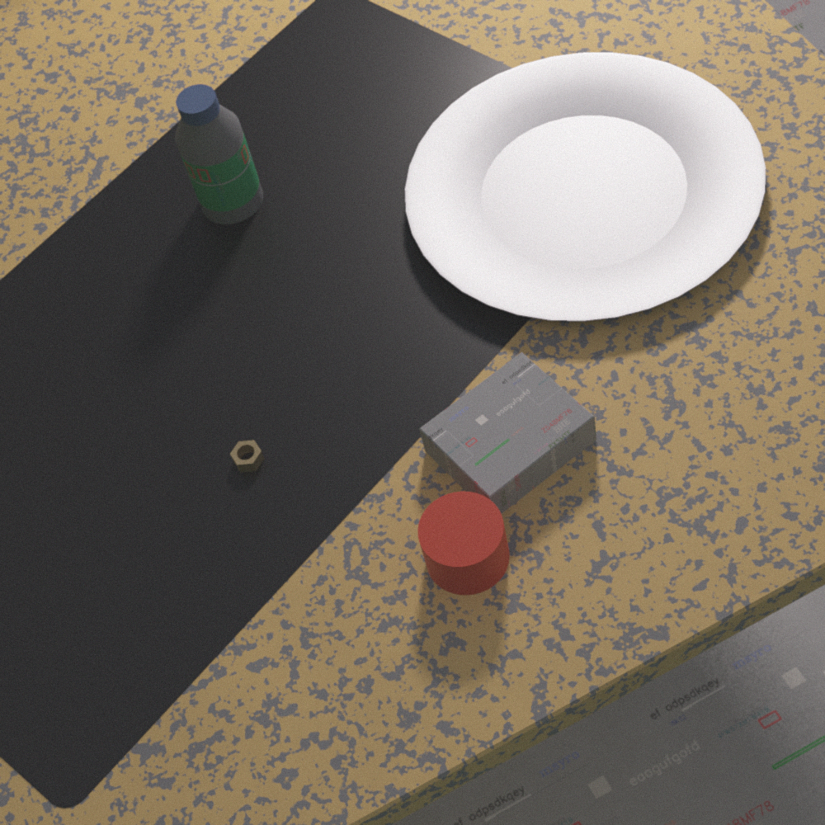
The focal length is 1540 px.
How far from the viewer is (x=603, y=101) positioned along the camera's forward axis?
1211 mm

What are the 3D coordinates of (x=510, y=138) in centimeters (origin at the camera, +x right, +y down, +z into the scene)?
(7.7, -21.5, 120.7)

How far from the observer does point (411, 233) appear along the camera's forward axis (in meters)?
1.173

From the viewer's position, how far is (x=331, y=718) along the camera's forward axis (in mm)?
959

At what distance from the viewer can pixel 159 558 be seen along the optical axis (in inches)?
41.07

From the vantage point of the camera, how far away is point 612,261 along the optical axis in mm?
1124

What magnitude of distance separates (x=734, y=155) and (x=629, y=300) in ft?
0.514

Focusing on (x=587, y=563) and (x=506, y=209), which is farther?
(x=506, y=209)

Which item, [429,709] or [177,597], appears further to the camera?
[177,597]

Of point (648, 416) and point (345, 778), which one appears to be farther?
point (648, 416)

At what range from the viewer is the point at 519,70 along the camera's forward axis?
1.231 meters

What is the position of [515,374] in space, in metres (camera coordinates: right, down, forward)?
(0.070, -0.026, 1.049)

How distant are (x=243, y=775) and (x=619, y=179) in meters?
0.526

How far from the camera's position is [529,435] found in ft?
3.346

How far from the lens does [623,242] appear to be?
1.133 m

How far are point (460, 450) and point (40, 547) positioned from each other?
300 millimetres

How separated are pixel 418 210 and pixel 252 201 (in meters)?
0.135

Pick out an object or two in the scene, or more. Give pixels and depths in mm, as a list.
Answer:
- cylinder (464, 543): 971 mm
- bottle (216, 157): 1147 mm
